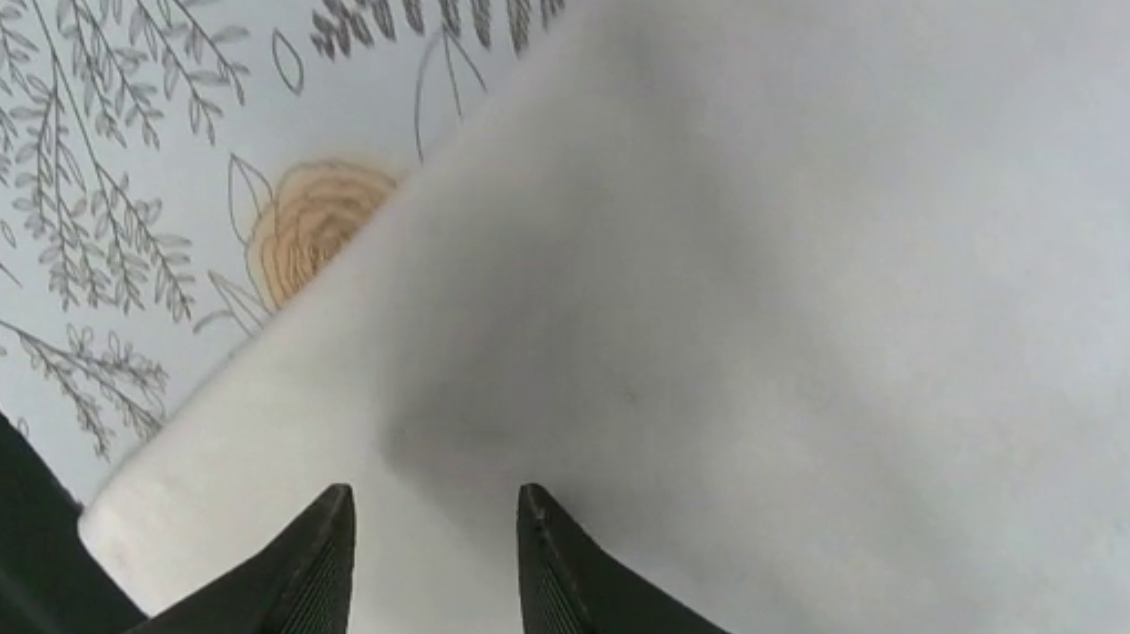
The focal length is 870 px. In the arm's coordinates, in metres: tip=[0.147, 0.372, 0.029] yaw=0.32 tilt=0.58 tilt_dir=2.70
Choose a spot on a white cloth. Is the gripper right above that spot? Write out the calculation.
White cloth: pixel (774, 275)
Where the gripper would land: (467, 462)
Offset right in the picture ≈ 0.047 m
Offset up in the picture ≈ 0.043 m
Picture right, in the arm's axes = (cos(yaw), sin(yaw)) = (cos(0.32), sin(0.32)) = (0.949, 0.315)
Picture up, in the arm's axes = (-sin(yaw), cos(yaw)) = (-0.315, 0.949)
Move = offset right × picture right + offset up × picture up = 0.047 × (0.949, 0.315) + 0.043 × (-0.315, 0.949) = (0.031, 0.056) m
Goal = tip + move = (0.147, 0.372) + (0.031, 0.056) = (0.178, 0.428) m
Length of the move = √(0.031² + 0.056²) = 0.064 m
Lined up (within 0.02 m)? 0.064 ≥ 0.02, so no
